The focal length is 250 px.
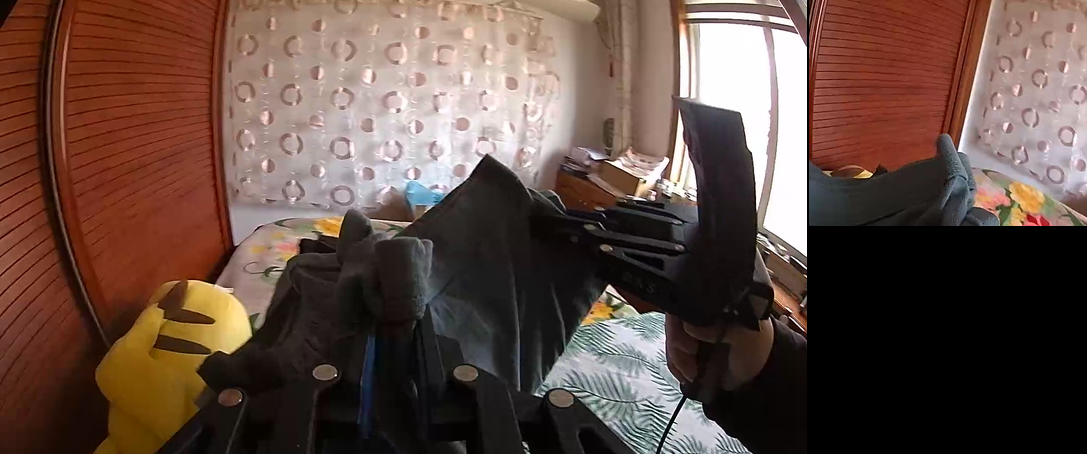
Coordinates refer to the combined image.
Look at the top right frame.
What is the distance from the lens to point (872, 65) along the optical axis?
866mm

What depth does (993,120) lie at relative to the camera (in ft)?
6.99

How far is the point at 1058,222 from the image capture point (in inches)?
38.11

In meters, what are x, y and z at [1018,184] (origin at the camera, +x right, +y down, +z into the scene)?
(0.361, 0.356, 1.228)

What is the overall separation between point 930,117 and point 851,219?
1.01 metres

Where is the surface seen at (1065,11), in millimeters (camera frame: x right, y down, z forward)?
(876, -831, 1719)

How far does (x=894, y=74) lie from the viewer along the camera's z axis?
95.0cm

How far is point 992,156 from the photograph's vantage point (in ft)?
7.03

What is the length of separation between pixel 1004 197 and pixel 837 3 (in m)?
1.02

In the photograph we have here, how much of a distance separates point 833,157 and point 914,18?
594 millimetres

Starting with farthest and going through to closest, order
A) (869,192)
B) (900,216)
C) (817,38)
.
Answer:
(817,38) > (869,192) > (900,216)

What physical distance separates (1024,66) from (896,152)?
1315 mm

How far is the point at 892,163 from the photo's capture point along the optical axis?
106.7 cm

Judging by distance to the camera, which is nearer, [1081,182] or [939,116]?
[939,116]

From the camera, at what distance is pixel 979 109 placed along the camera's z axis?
2227 mm

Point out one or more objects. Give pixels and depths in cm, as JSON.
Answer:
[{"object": "slatted reddish-brown wooden wardrobe", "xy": [891, 27], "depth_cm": 87.3}]

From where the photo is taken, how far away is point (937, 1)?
1.00 meters

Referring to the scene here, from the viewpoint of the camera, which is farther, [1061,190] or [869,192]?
[1061,190]
